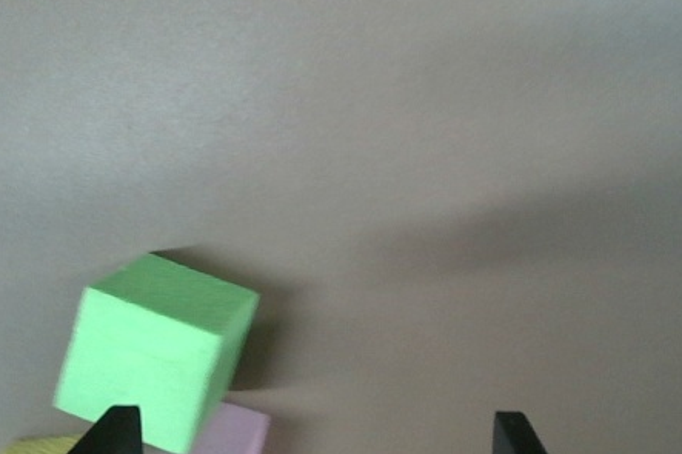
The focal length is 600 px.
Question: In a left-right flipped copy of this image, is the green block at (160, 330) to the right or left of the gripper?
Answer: Right.

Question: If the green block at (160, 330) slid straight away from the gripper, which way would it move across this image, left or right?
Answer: Left.

